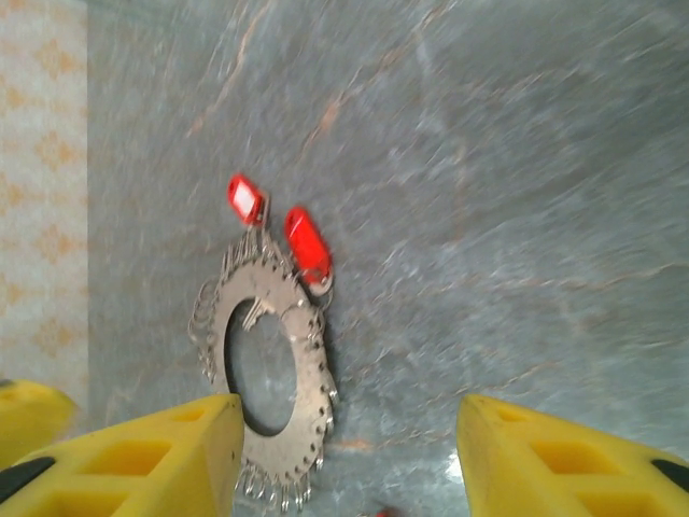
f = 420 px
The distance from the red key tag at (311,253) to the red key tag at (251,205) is 6.7 cm.
